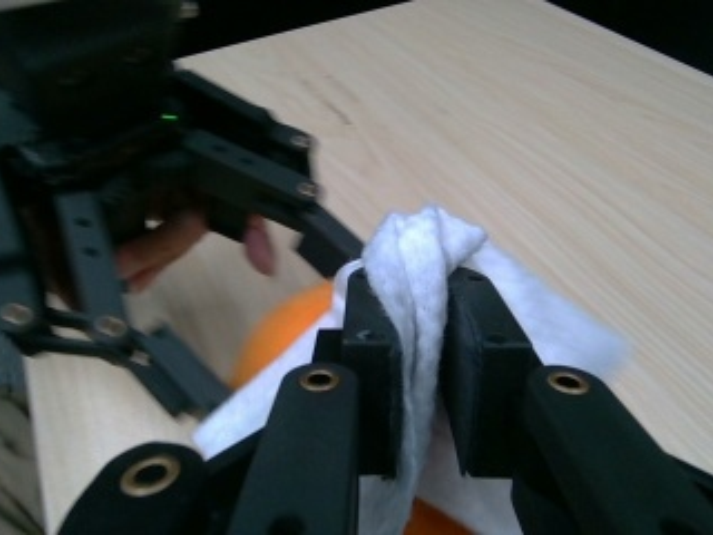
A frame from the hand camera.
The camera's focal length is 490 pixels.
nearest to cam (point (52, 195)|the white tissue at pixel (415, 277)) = white tissue at pixel (415, 277)
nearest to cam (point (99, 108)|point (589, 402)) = point (589, 402)
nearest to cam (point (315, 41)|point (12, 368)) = point (315, 41)
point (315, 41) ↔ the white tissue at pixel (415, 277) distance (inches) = 19.8
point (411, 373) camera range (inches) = 3.3
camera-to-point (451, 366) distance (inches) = 3.4
